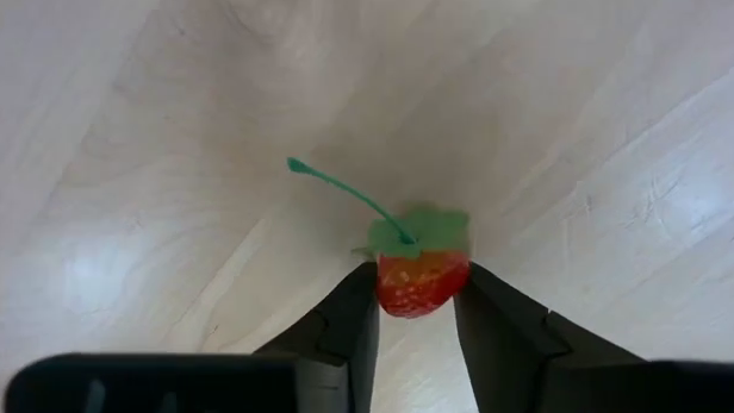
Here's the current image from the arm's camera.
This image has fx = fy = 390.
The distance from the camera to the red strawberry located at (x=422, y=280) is 100 millimeters.
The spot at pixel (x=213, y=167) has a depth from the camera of 105 millimeters.
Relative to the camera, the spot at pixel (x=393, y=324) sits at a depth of 126 millimeters.
